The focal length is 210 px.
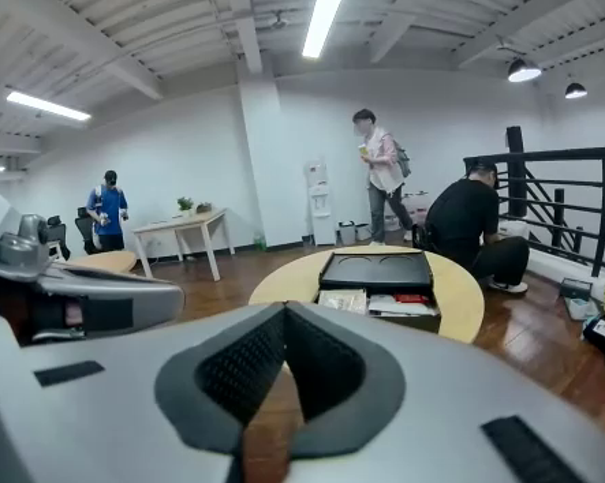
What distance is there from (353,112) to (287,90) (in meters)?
1.06

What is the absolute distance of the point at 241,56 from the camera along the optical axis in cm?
215.6

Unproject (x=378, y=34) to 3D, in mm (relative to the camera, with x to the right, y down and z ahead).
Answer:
(1171, -2808, 1944)

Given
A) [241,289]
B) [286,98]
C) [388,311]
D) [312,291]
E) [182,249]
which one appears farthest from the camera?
[182,249]

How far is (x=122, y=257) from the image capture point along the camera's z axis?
98.1 cm

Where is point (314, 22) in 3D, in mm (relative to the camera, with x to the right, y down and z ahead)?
(162, -1897, 1204)

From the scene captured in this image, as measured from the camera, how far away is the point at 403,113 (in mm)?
2781

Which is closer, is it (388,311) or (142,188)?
(388,311)

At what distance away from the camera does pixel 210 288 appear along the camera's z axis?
215.4 cm

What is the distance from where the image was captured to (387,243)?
267.0 centimetres

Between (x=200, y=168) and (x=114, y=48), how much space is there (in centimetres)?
199.5

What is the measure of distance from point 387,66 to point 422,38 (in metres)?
0.78

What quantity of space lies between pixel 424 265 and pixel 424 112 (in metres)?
3.64

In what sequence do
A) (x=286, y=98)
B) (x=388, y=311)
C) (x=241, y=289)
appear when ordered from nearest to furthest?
(x=388, y=311) → (x=241, y=289) → (x=286, y=98)

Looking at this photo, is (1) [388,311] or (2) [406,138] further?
(2) [406,138]

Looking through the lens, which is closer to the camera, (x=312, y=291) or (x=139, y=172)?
(x=312, y=291)

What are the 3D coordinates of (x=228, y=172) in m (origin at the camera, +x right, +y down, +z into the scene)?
(-1.104, -1.017, 2.833)

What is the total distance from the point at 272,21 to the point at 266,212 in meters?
2.32

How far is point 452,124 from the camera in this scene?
2.84m

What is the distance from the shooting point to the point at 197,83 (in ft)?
7.60

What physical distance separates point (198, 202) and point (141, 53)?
2265 millimetres

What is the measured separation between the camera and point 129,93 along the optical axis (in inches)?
85.34

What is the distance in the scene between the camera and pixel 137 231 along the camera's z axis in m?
2.04
